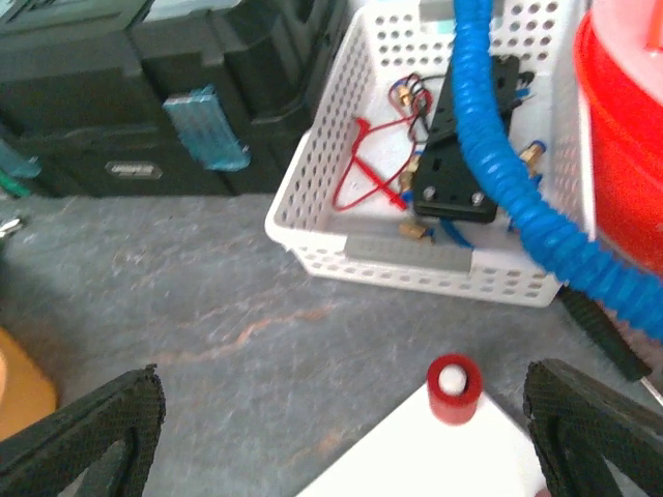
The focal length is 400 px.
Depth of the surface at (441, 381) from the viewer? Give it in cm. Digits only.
21.6
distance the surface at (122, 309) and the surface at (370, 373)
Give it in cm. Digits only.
24.6
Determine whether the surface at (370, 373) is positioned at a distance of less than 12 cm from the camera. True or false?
False.
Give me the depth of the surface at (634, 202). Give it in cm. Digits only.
26.1
